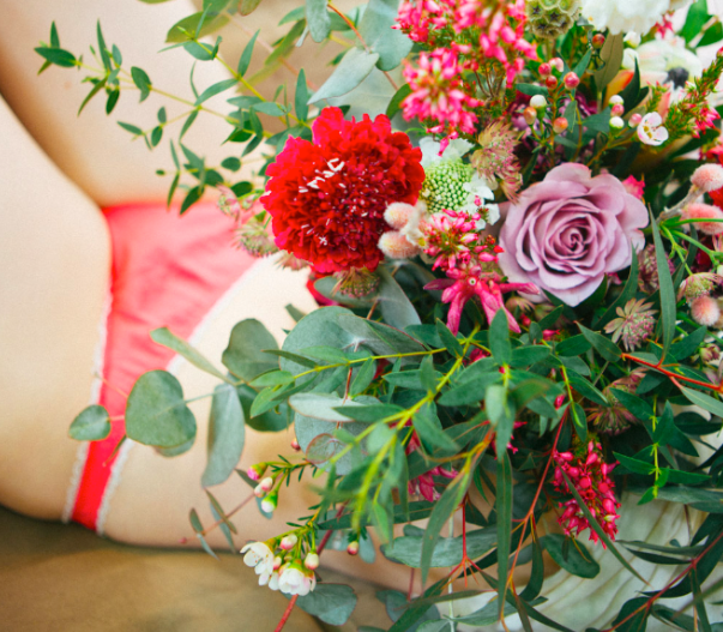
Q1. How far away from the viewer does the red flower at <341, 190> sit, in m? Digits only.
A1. 0.226

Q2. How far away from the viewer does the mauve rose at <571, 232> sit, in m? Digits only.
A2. 0.254

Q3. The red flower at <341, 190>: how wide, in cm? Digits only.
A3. 6.4

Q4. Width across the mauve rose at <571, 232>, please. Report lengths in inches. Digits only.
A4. 2.6

